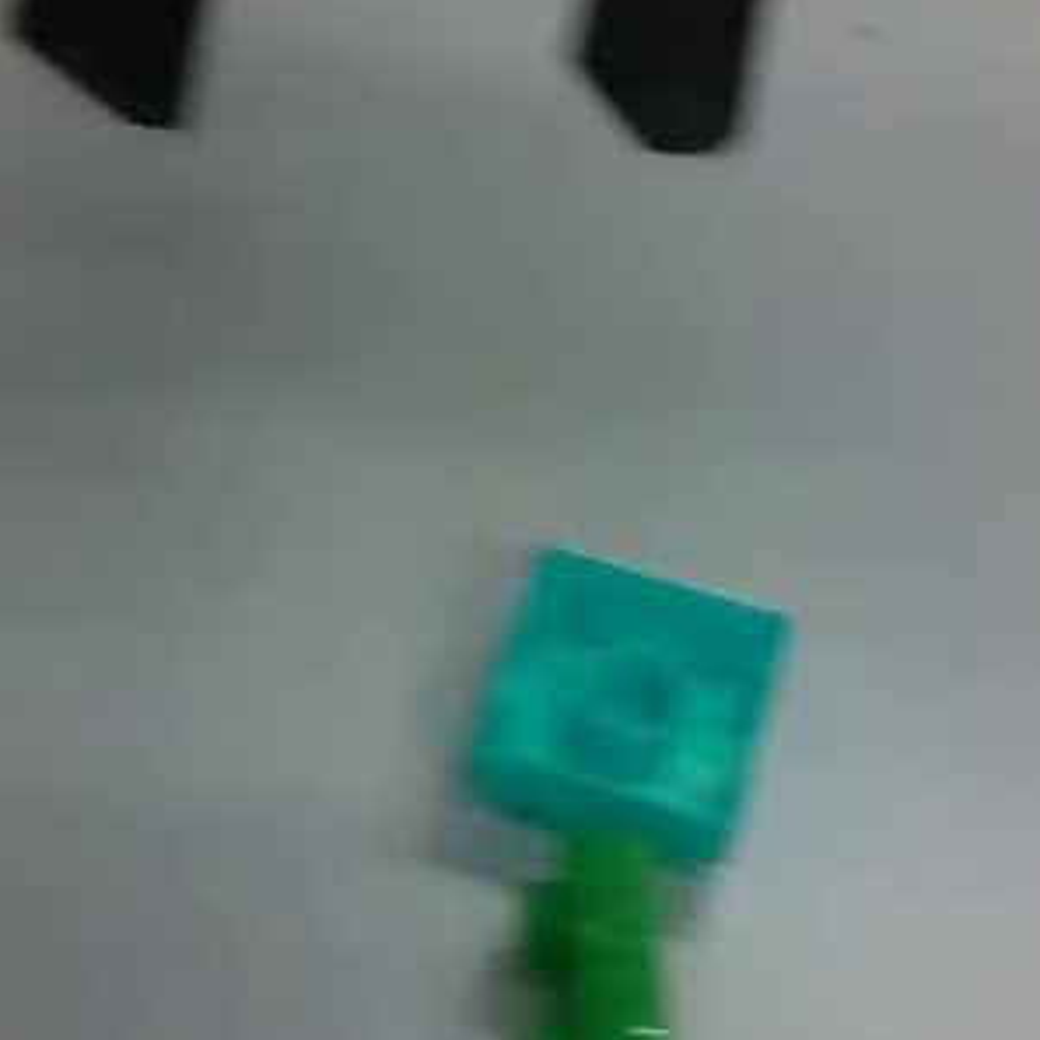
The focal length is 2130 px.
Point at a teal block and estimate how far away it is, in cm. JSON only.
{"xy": [628, 702], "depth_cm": 25.1}
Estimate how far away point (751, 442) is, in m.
0.28
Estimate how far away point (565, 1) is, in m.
0.34
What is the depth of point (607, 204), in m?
0.31
